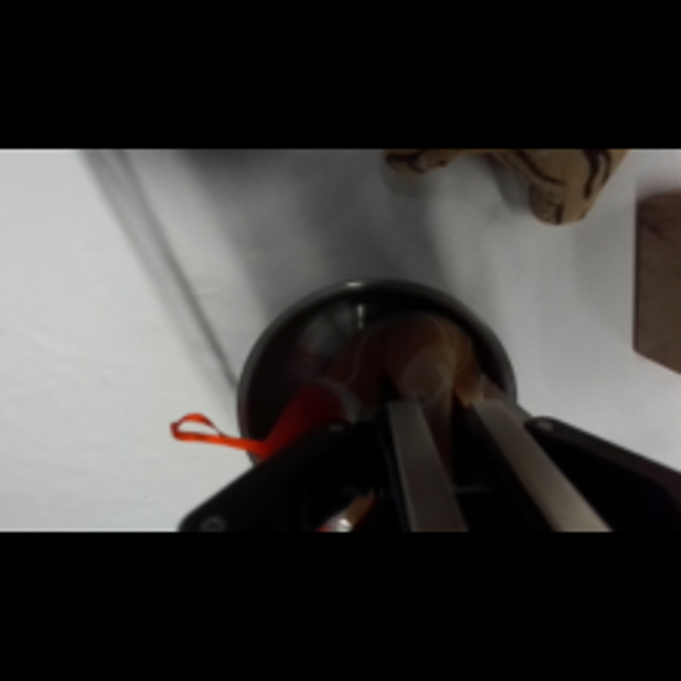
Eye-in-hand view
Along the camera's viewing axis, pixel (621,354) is 21.7 centimeters out.
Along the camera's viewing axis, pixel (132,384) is 22.8 centimeters out.
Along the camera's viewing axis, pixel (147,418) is 23.6 centimeters out.
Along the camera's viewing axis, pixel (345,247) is 20.0 centimeters out.
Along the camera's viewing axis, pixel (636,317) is 21.0 centimeters out.
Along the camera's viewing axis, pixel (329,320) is 19.3 centimeters out.
